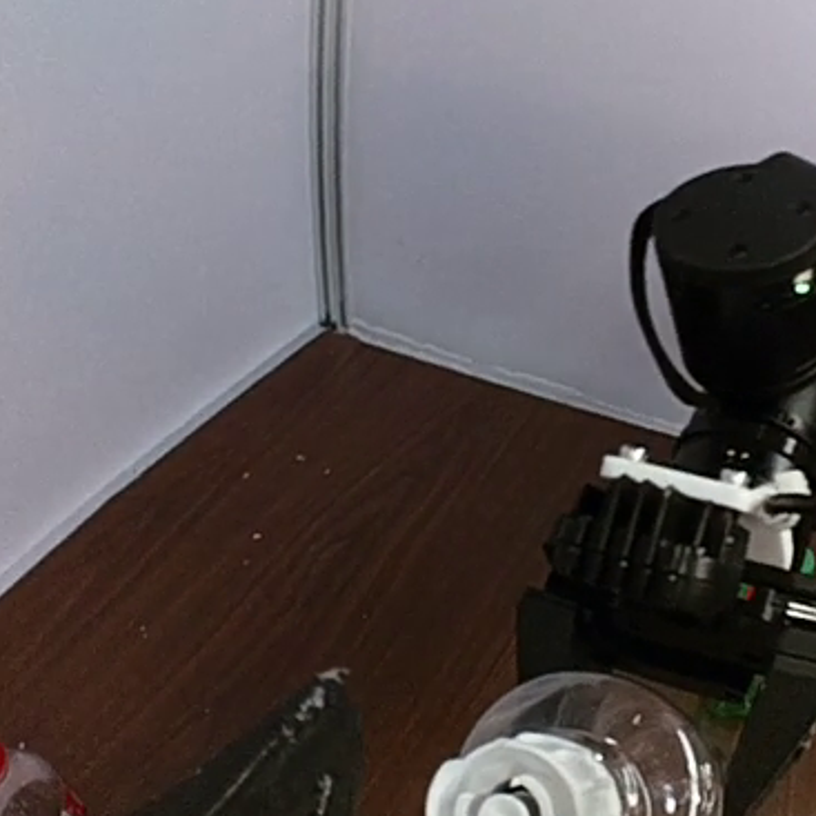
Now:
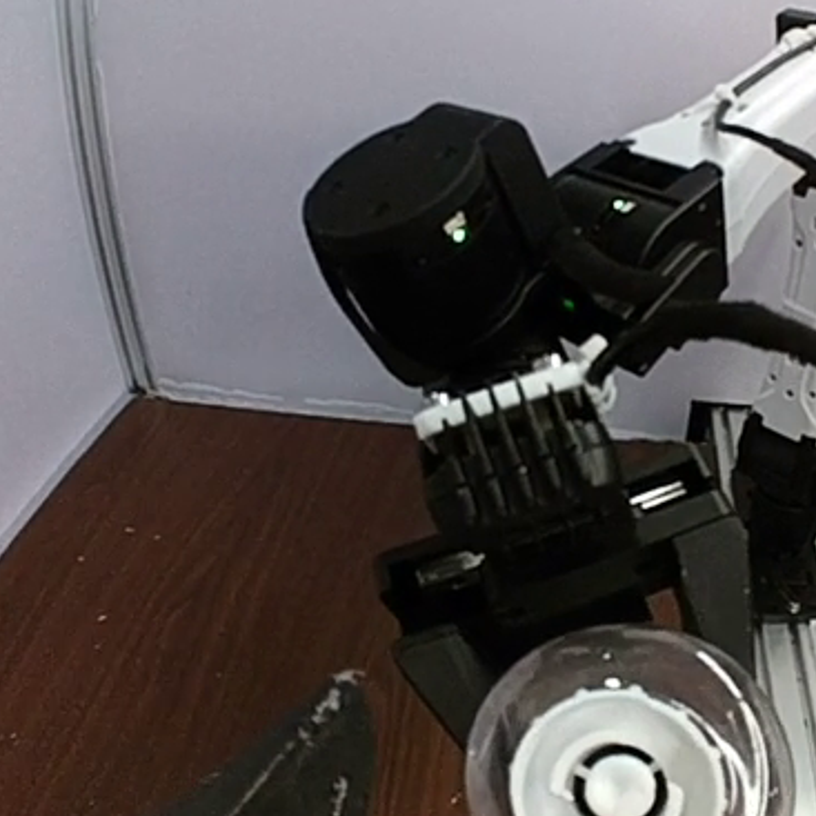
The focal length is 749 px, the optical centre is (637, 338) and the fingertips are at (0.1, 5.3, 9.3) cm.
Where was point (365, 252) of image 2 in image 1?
[710, 284]
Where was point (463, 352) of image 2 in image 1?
[750, 393]
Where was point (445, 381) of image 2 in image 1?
[717, 410]
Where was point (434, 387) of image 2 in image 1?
[703, 413]
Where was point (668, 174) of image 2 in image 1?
out of view
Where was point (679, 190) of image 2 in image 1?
out of view
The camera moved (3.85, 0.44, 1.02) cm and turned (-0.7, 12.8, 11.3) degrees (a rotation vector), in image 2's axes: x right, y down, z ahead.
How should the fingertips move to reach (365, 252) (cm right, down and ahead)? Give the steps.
Match in image 1: (710, 284)
Lens distortion: too large to triangulate
Depth ≈ 19.5 cm
Right of the camera ≈ -7.4 cm
Down from the camera ≈ -2.4 cm
Offset = (right, down, depth) - fingertips = (-7.4, -2.4, 19.5) - (0.1, 5.3, 9.3) = (-7.5, -7.7, 10.2) cm
Is that point where the fingertips would close? no
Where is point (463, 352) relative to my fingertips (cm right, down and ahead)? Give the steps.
Match in image 1: (750, 393)
Lens distortion: small
Without the rotation = (750, 393) rotated by (0.7, -12.8, -11.3) degrees = (590, 377)
Parallax in x = 590 - 463 = 127 px
Pixels from centre = 590 - 637 = -47 px
Depth = (focal length * move right - pixels from centre * move ahead) / parallax = (749 * 3.85 - (-47) * 1.02) / 127 = (2883.65 - (-47.94)) / 127 = 2931.59 / 127 = 23.1 cm
Right of the camera = (x - centre x) * depth / focal length = (463 - 637) * 23.1 / 749 = -5.4 cm
Down from the camera = (y - centre y) * depth / focal length = (352 - 338) * 23.1 / 749 = 0.4 cm
Offset = (right, down, depth) - fingertips = (-5.4, 0.4, 23.1) - (0.1, 5.3, 9.3) = (-5.5, -4.9, 13.8) cm
Is that point where the fingertips would close? no
